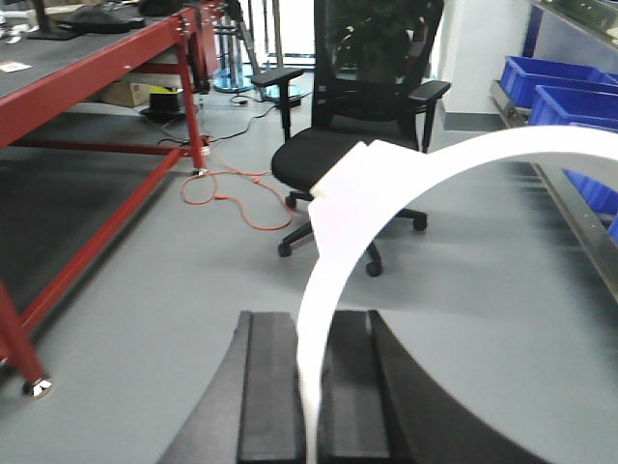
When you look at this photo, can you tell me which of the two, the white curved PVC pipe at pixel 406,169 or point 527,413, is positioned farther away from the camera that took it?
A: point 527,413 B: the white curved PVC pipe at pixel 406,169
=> A
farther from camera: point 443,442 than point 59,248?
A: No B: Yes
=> A
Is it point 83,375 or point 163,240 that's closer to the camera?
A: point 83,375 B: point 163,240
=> A
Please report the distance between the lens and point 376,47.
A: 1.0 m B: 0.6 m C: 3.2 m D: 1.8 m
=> D
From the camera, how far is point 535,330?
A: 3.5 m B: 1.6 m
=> B
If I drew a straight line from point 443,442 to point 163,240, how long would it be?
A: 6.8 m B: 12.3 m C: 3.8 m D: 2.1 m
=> D
